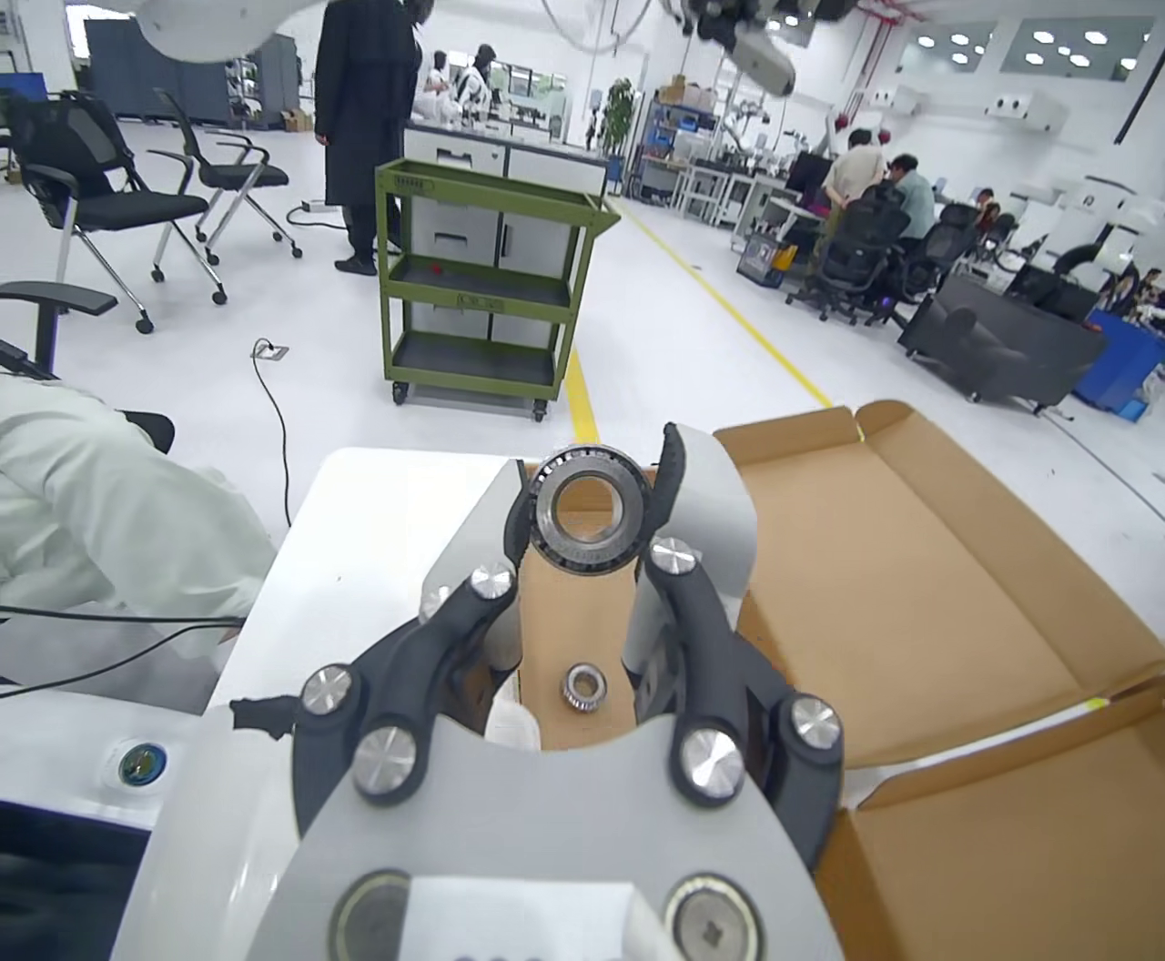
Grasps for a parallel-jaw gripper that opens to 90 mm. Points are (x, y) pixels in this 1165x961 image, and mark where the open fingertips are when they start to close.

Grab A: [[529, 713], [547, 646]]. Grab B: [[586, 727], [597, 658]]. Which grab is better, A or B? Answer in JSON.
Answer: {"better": "B", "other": "misses"}

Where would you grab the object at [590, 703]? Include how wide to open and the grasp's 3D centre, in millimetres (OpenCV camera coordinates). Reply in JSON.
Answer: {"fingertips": [[550, 673], [617, 703]], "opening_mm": 61, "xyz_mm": [13, 192, 362]}

